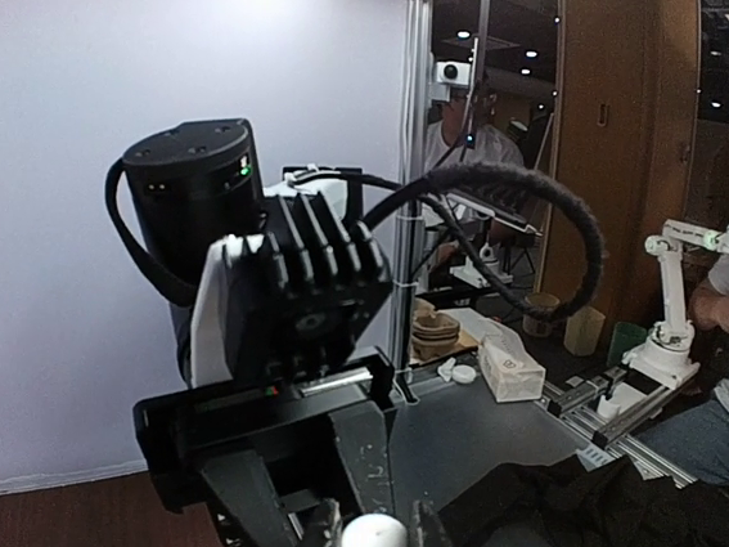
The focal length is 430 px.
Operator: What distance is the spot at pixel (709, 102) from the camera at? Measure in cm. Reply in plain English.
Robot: Measured from the camera, the spot at pixel (709, 102) is 290 centimeters away.
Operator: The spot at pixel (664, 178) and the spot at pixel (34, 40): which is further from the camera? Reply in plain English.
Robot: Seen from the camera, of the spot at pixel (664, 178) and the spot at pixel (34, 40) the further one is the spot at pixel (664, 178).
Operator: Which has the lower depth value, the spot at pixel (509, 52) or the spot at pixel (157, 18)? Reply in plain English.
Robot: Of the two, the spot at pixel (509, 52) and the spot at pixel (157, 18), the one nearest the camera is the spot at pixel (157, 18).
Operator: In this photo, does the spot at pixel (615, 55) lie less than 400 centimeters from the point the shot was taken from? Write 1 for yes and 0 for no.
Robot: 1
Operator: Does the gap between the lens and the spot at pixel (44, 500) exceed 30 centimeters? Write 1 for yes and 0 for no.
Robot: 1
